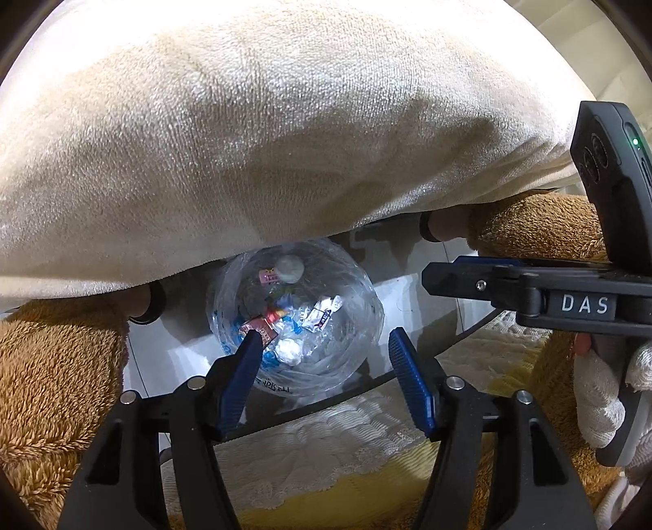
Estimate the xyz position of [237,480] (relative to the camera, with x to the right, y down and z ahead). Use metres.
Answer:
(-0.113, 0.262, 0.220)

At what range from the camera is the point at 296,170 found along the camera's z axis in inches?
4.16

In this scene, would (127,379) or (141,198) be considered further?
(127,379)

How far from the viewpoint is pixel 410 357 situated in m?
0.09

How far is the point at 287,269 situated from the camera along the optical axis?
0.45 metres

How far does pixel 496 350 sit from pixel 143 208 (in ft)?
1.76

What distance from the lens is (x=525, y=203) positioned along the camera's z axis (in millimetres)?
249

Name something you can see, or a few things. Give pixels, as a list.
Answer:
- clear trash bag [294,318]

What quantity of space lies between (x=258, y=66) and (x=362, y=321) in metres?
0.39

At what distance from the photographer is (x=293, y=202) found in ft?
0.43

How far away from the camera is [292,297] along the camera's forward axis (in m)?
0.48

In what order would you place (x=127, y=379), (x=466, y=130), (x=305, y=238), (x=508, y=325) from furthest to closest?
(x=508, y=325) → (x=127, y=379) → (x=305, y=238) → (x=466, y=130)

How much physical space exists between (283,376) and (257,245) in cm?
29.4

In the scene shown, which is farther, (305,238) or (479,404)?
(305,238)

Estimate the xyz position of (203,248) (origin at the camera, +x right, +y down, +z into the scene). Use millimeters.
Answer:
(-80, -15, 148)

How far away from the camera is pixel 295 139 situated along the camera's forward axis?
0.09 m

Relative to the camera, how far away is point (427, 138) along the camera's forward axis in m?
0.11

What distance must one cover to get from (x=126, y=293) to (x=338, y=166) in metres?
0.34
